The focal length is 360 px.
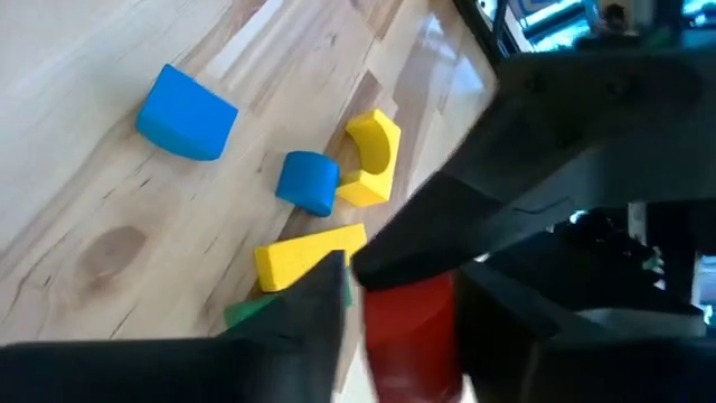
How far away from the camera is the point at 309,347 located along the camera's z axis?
0.211 feet

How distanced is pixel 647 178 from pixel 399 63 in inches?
11.62

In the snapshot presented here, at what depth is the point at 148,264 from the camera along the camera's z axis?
0.16m

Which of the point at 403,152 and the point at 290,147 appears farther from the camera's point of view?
the point at 403,152

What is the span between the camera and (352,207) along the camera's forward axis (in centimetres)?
26.3

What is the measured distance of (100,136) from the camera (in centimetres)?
16.0

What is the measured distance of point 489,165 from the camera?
85 millimetres

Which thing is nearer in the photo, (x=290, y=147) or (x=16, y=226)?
(x=16, y=226)

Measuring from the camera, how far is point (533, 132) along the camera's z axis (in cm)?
8.5

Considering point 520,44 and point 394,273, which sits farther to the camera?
point 520,44

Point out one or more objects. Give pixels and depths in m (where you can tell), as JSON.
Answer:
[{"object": "yellow bar", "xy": [308, 258]}, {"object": "yellow arch", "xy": [375, 157], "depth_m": 0.265}]

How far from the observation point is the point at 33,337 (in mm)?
133

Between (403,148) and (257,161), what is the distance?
14.5 cm

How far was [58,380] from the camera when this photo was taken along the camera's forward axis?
3.7 centimetres

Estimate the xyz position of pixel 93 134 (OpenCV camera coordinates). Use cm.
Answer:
(-11.9, -2.9, 15.8)

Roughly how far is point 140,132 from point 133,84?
0.079 feet

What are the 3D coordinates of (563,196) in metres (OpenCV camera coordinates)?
(0.042, -0.001, 0.077)

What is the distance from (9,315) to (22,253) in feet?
0.07
